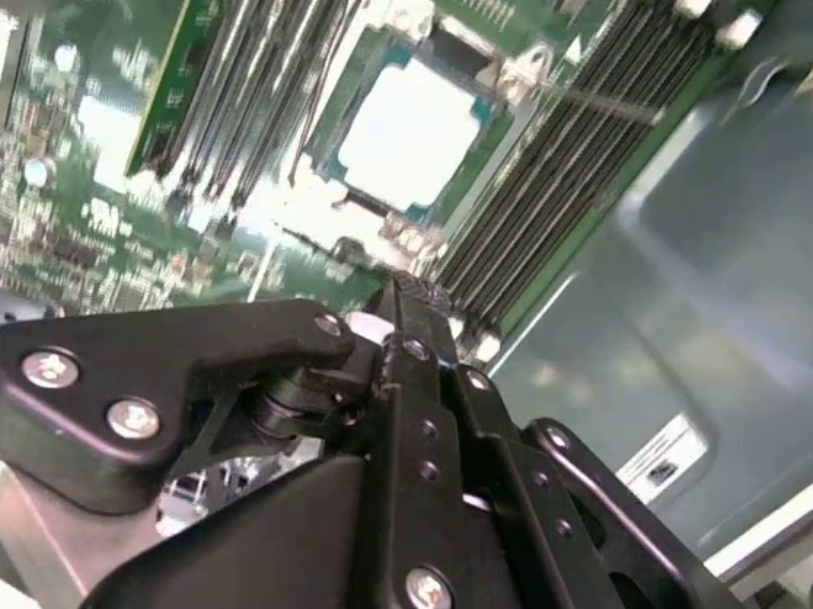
[request] Would a 8 centimetres slot accommodate the cpu widthwise?
[reply] yes
